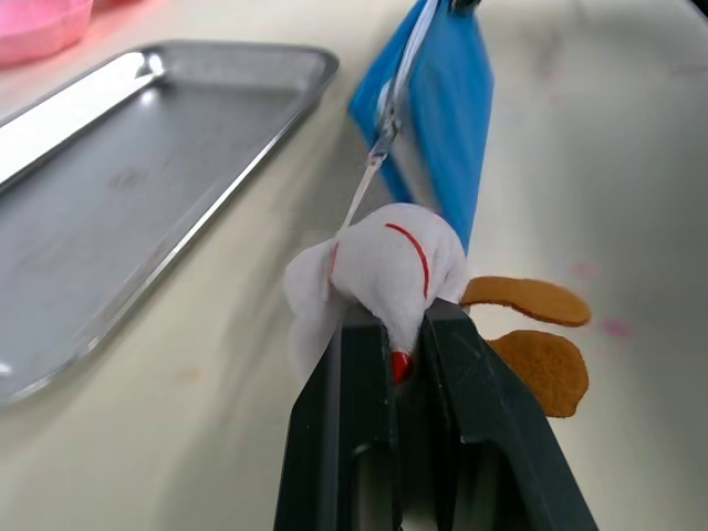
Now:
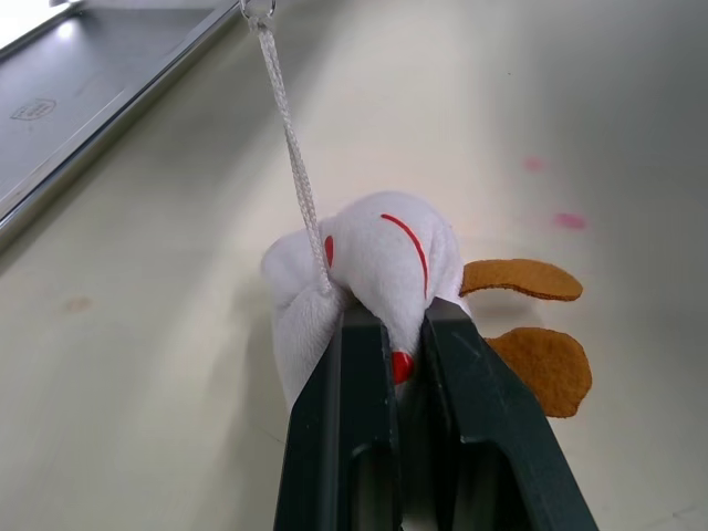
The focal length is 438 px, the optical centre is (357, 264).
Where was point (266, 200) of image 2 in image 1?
hidden
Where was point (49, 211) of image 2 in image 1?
[154, 282]
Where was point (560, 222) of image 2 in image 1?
[611, 327]
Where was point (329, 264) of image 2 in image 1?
moved
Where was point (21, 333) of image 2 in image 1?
[143, 398]
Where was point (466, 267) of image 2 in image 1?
on the gripper
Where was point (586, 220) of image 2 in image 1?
[634, 326]
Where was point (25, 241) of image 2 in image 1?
[136, 310]
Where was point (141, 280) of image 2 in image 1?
[244, 356]
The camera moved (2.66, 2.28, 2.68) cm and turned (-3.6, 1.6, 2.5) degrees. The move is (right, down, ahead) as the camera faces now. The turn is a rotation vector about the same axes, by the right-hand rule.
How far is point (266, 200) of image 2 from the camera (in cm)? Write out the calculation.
In image 1: hidden, so can't triangulate
Depth by eye ≈ 16.6 cm
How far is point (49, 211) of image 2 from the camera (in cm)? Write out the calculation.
In image 1: (154, 282)
Lens distortion: small
Corrected for the turn = (154, 282) rotated by (3.6, -1.6, -2.5) degrees = (140, 264)
Disparity in x = 140 - 49 = 91 px
Pixels from centre = 140 - 357 = -217 px
Depth = (focal length × move right - pixels from centre × move ahead) / disparity = (438 × 2.66 - (-217) × 2.68) / 91 = (1165.08 - (-581.56)) / 91 = 1746.64 / 91 = 19.2 cm
